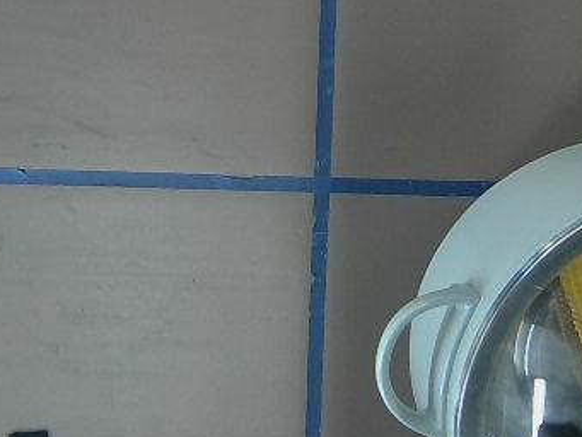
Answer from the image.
Of the two, the surface at <482, 128> and the round pale mint-green pot located at <490, 248>, which is closest to the camera?
Answer:
the round pale mint-green pot located at <490, 248>
Report the depth value at the surface at <11, 113>.
Answer:
47.9 cm
What depth would a depth sensor at the camera report for the surface at <183, 4>?
Answer:
46.6 cm
What's the z-distance of the surface at <139, 410> from the camera?
Answer:
52.0 cm
Is distance camera to the surface at <159, 302> smaller than 40 cm? Return a boolean.
Answer:
false
distance from the surface at <482, 128> to the round pale mint-green pot located at <490, 248>?
Answer:
11.1 cm
Tell me the distance from the viewpoint to the surface at <5, 110>.
Answer:
47.9 cm
How far does the surface at <159, 302> sit from the surface at <139, 410>?
Answer:
7.4 cm
